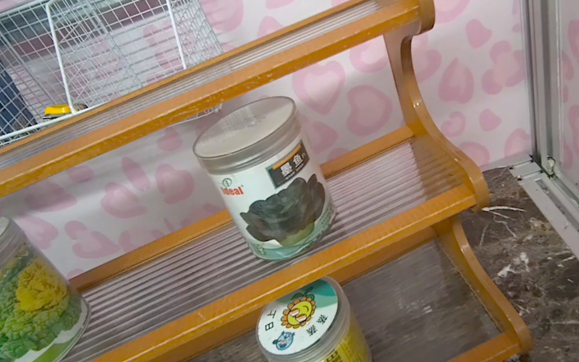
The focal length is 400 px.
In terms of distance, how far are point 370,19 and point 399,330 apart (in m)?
0.293

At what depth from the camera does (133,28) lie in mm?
548

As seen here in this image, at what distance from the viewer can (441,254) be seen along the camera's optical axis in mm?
461

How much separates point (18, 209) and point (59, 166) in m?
0.468

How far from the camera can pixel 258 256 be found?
1.154ft

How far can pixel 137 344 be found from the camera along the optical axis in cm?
32.7

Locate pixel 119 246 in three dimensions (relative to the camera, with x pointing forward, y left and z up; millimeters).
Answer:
(712, 268, -100)

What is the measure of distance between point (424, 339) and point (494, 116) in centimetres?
34.6

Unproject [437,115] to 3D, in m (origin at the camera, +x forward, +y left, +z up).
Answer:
(0.571, -0.225, 0.091)

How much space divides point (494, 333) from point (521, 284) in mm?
67

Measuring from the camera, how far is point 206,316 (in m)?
0.320

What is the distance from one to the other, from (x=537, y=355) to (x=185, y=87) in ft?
1.244

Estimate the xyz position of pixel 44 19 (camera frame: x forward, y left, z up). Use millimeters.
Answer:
(509, 268, 170)

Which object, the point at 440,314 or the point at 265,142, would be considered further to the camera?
the point at 440,314

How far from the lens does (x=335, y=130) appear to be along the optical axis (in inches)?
23.61

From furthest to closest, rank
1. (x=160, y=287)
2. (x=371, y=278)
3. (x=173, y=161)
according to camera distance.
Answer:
(x=173, y=161), (x=371, y=278), (x=160, y=287)

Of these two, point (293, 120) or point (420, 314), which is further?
point (420, 314)

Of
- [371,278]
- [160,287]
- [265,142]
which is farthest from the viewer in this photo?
[371,278]

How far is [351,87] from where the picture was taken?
1.856ft

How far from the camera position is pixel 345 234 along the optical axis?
33.4 cm

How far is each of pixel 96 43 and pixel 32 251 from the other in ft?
0.966

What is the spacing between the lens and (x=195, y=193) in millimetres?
661

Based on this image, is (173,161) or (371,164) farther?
(173,161)
